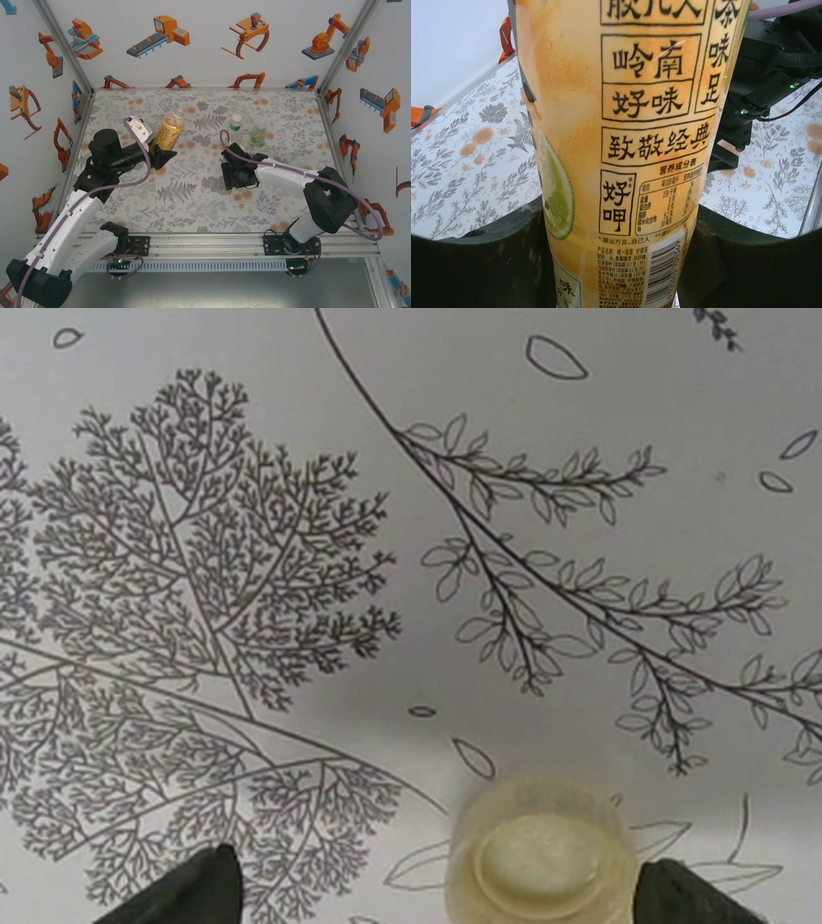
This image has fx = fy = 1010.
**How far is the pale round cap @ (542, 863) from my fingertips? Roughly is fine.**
2cm

